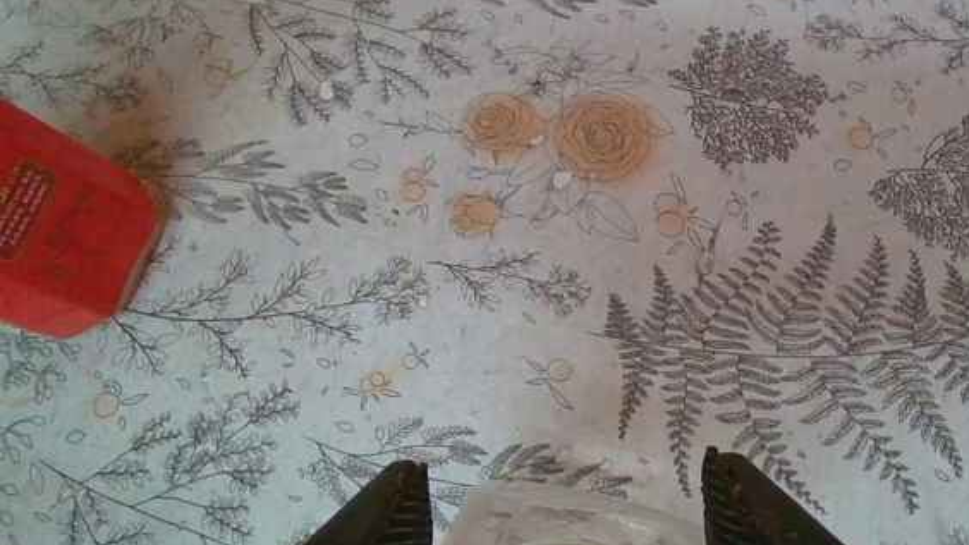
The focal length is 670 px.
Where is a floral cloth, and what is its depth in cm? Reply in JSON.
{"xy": [574, 191], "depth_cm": 25.1}
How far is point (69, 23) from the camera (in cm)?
28.4
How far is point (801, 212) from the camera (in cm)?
24.5
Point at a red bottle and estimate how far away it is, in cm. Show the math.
Location: (78, 217)
Edge pixels: (80, 145), (80, 332)
Size in pixels = 332 − 145 = 187 px
True size ≈ 6.4 cm
Distance from the camera = focal length × true size / size in pixels = 670 × 6.4 / 187 = 22.9 cm
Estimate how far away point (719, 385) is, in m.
0.227
